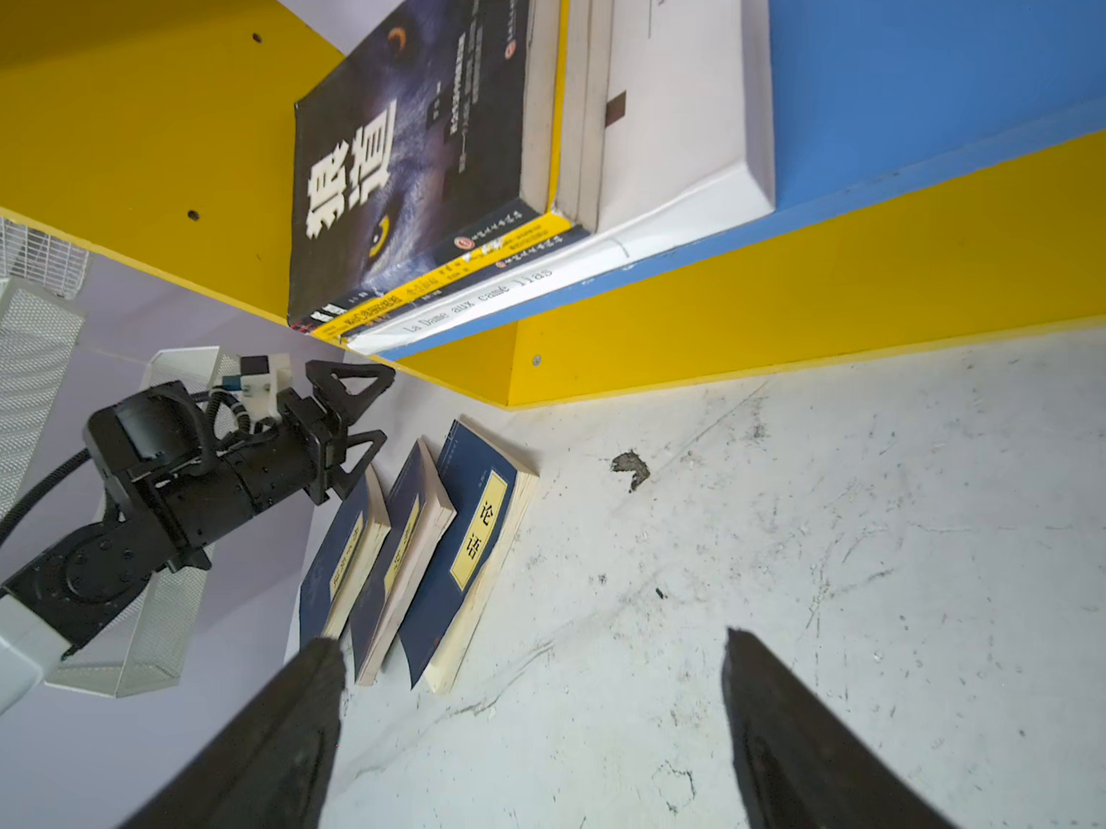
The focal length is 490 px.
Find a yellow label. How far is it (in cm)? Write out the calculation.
Location: (491, 500)
Edges: (458, 583), (501, 477)
Apparent size = √((501 - 458)² + (583 - 477)²) = 114 px
True size ≈ 9.1 cm
Depth = focal length × true size / apparent size = 490 × 9.1 / 114 = 39.1 cm
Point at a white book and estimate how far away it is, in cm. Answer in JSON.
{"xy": [690, 140], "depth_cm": 16.9}
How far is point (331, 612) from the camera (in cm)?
52.9
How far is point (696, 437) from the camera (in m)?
0.314
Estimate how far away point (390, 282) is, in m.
0.240
